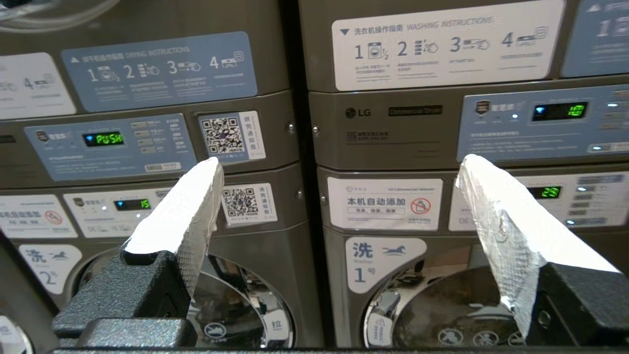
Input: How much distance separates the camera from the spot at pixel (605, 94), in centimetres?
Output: 42.5 cm
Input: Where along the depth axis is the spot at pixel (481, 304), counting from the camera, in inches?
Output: 26.0 in
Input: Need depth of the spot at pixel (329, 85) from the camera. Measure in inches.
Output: 18.6 in
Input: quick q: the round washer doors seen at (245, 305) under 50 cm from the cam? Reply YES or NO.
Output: NO
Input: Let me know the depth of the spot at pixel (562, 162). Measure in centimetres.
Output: 47.6 cm
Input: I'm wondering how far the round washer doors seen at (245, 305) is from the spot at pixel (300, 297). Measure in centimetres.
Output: 13.2 cm
